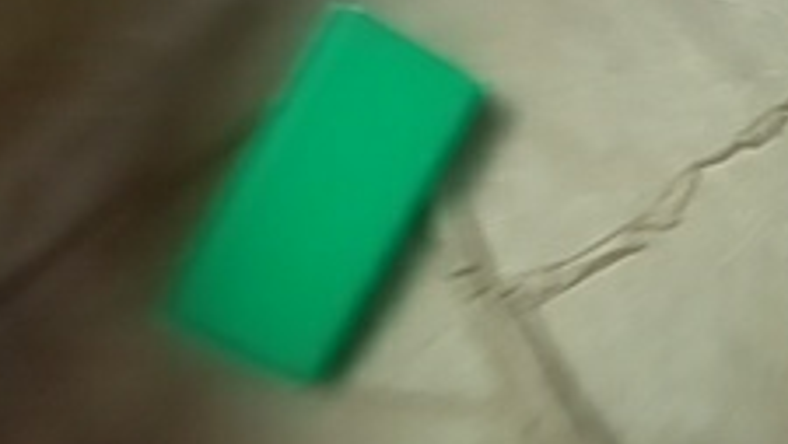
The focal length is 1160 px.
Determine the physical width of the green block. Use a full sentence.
Side to side, the width of the green block is about 0.030 metres.
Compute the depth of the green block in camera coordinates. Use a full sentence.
In camera coordinates, the green block has a depth of 0.191 metres.
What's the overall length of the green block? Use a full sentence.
The maximum extent of the green block is roughly 0.060 metres.
